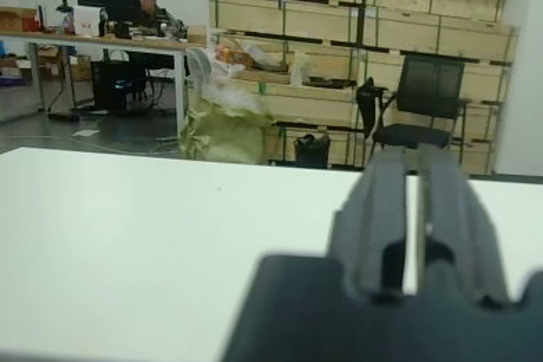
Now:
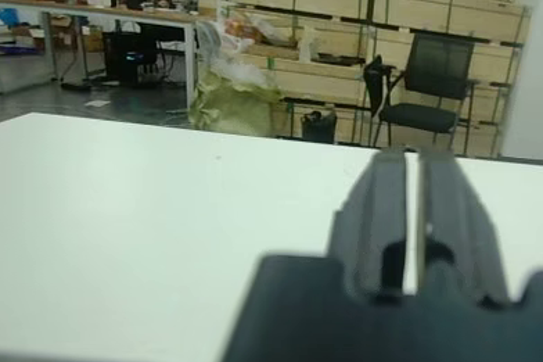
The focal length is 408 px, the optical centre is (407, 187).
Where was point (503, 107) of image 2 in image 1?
[495, 125]
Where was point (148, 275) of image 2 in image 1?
[149, 322]
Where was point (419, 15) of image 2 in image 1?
[408, 38]
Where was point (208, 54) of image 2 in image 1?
[198, 81]
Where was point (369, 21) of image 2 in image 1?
[359, 44]
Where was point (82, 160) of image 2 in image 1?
[73, 195]
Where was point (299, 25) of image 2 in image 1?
[290, 50]
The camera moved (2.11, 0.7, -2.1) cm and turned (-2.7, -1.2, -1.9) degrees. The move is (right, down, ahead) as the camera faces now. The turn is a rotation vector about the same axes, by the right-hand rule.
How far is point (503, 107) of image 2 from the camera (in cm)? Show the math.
Match in image 1: (495, 125)
Lens distortion: small
Corrected for the turn = (495, 125) rotated by (2.7, 1.2, 1.9) degrees = (507, 108)
Shift in x = 507 - 503 = 4 px, too small to triangulate
Depth ≈ 294.0 cm
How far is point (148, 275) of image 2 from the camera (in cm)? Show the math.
Match in image 1: (149, 322)
Lens distortion: small
Corrected for the turn = (149, 322) rotated by (2.7, 1.2, 1.9) degrees = (160, 291)
Shift in y = 291 - 275 = 16 px
Pixels from centre = 291 - 187 = 104 px
Depth = (focal length · move down - pixels from centre · move ahead) / shift = (408 · 0.7 - 104 · (-2.1)) / 16 = (285.6 - (-218.4)) / 16 = 504 / 16 = 31.5 cm
